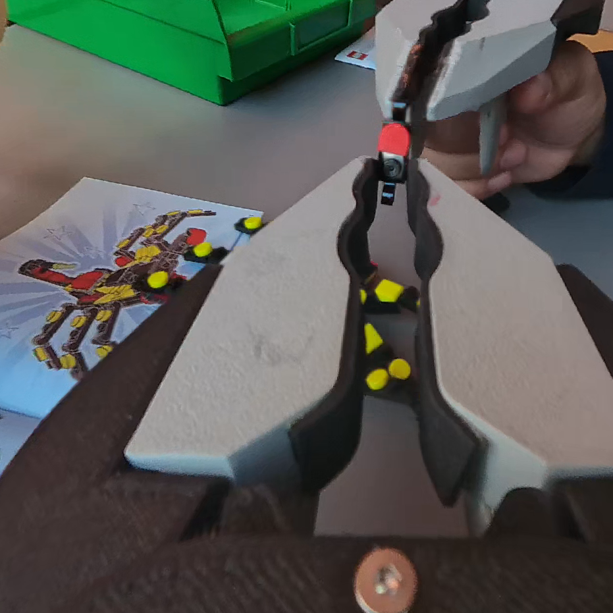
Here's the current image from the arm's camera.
Tell me which of the surface at [165, 392] and the open instruction booklet near [68, 279] sits nearer to the lens.
Answer: the surface at [165, 392]
how about the surface at [170, 162], is it farther than 20 cm from the camera
Answer: yes
Could you estimate how far the surface at [417, 178] is from the camera?
Answer: ~11.6 cm
How far into the scene is the surface at [333, 500], counting from the camera?
Answer: ~19.0 cm
Is distance camera to the surface at [362, 507] smaller than 10 cm?
Answer: no
What depth would a depth sensor at the camera report for the surface at [600, 450]?
Answer: ~6.4 cm
